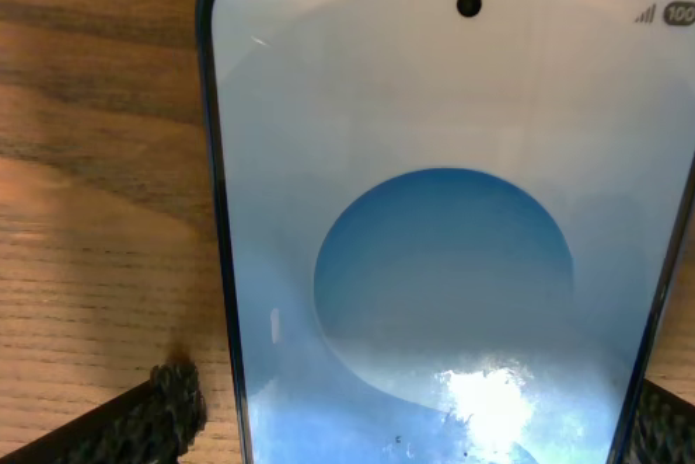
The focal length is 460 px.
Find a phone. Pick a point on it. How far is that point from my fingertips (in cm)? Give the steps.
Where the fingertips would meet: at (395, 402), depth ≈ 9.5 cm
Phone: at (460, 131), depth ≈ 6.7 cm
Forward = object depth - fingertip depth = 6.7 - 9.5 = -2.8 cm
Right of the fingertips ≈ 1.0 cm
Down from the fingertips ≈ -5.0 cm
Straight-line distance = sqrt(forward^2 + right^2 + down^2) = sqrt((-2.8)^2 + 1.0^2 + (-5.0)^2) = 5.8 cm
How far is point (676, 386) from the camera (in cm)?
9.5
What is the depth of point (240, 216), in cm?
7.4
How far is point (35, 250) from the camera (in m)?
0.085
